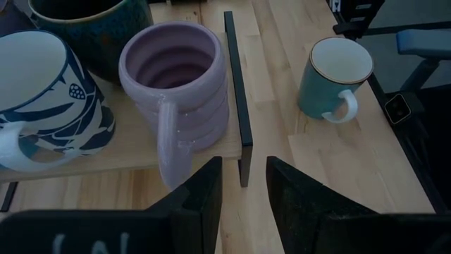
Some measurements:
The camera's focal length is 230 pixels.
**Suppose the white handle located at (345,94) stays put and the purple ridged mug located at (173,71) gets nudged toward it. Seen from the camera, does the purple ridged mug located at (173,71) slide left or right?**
right

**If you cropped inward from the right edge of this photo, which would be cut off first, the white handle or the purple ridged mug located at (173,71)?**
the white handle

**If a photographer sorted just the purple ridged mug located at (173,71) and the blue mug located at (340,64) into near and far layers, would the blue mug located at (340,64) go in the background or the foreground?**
the background

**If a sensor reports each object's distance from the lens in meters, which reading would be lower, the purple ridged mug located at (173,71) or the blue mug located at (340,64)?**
the purple ridged mug

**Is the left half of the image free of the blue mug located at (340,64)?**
yes

